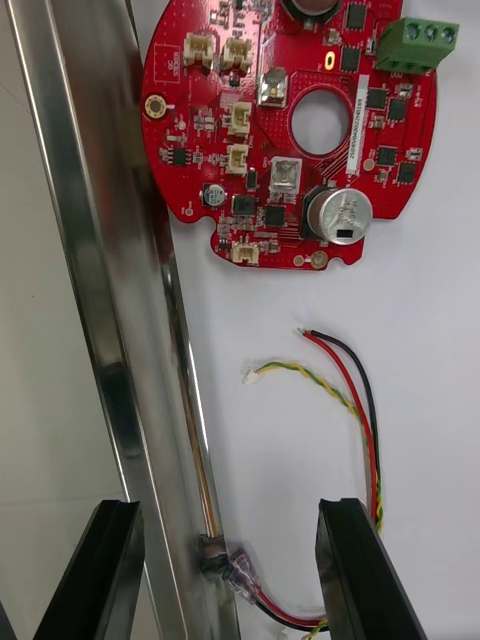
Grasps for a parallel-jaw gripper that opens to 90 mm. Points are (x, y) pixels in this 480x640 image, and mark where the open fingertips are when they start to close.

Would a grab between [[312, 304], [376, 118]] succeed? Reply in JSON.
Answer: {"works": true}

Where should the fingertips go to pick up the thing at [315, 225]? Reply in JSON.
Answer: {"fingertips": [[317, 271], [343, 148]]}

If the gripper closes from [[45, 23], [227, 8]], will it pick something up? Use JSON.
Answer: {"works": false, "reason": "slips"}

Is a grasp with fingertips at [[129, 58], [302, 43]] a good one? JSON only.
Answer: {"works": true}

